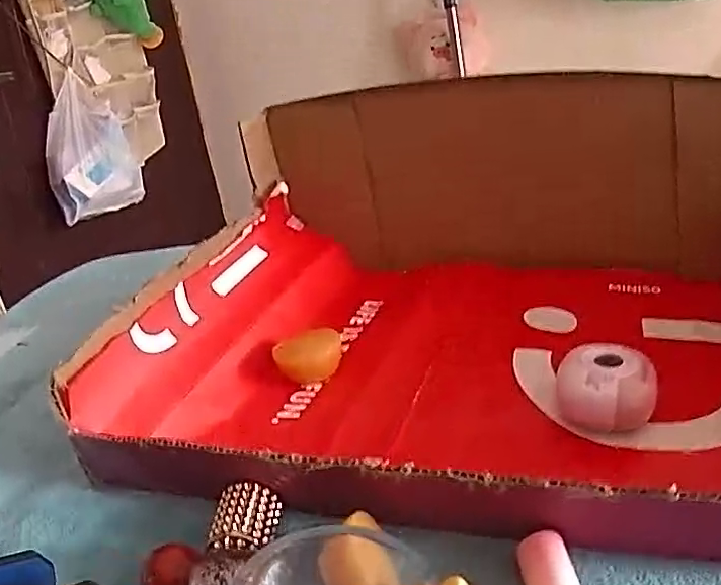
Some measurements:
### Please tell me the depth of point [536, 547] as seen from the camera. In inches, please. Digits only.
7.3

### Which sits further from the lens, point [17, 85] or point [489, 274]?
point [17, 85]

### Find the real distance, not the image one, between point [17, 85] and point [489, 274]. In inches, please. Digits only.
40.2

